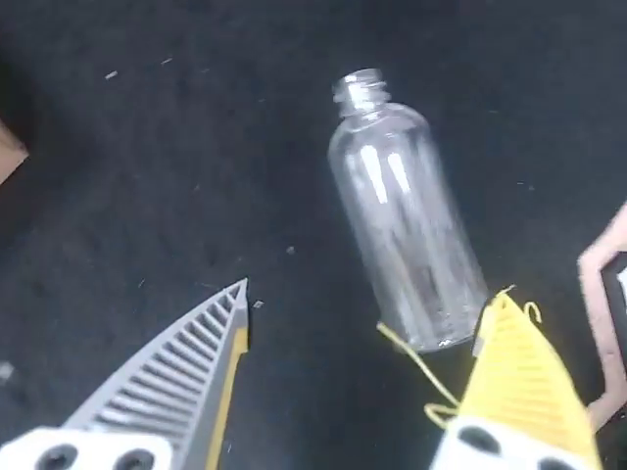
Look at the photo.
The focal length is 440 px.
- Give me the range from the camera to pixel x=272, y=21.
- About 22.2 centimetres from the camera.
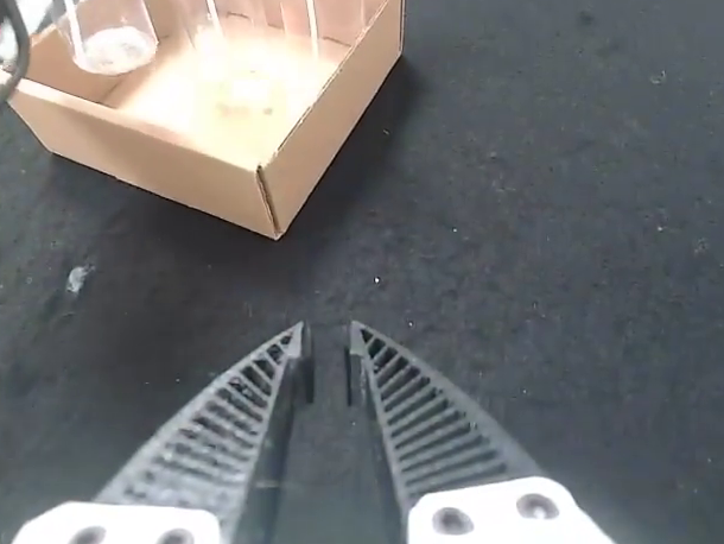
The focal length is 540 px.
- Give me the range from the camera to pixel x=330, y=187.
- About 27.3 centimetres from the camera.
